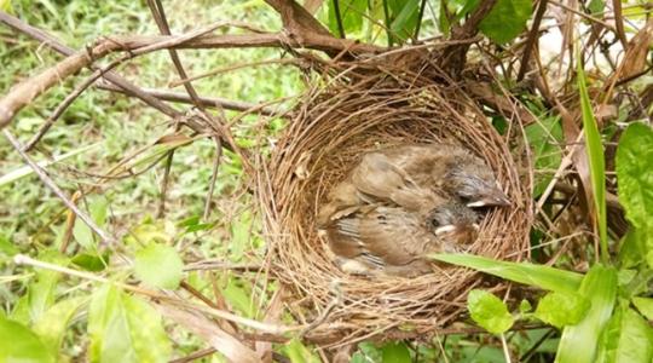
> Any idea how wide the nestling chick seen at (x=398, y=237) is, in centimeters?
roughly 3.1 cm
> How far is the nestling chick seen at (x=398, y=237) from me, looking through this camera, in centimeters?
roughly 52.9 cm
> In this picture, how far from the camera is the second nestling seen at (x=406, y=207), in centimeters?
roughly 55.2 cm
